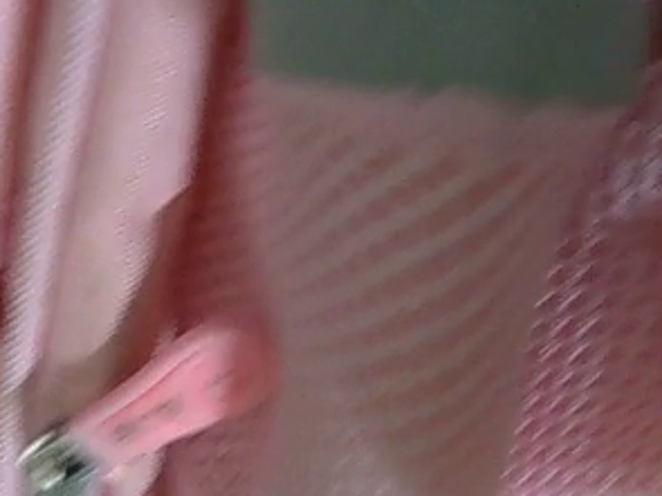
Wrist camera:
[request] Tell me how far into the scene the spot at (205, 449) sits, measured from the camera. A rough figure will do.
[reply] ~12 cm
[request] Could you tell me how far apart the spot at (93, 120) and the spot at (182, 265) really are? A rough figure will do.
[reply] ~2 cm
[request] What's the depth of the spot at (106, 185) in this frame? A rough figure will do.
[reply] ~11 cm
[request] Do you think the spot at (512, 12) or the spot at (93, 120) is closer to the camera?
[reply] the spot at (512, 12)
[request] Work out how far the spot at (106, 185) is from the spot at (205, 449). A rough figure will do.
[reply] ~4 cm
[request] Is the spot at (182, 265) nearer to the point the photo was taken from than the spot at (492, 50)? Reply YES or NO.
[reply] NO
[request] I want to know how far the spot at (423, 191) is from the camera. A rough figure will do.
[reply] ~8 cm
